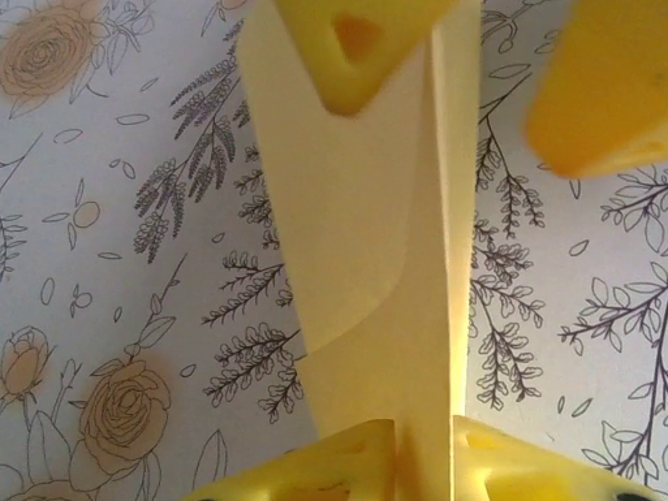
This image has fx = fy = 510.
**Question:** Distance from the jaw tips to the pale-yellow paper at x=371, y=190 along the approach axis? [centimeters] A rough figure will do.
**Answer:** about 6 cm

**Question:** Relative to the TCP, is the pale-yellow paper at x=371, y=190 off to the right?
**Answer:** no

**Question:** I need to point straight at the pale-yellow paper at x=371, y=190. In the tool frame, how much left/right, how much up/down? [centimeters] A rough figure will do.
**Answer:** 1 cm to the left, 3 cm up

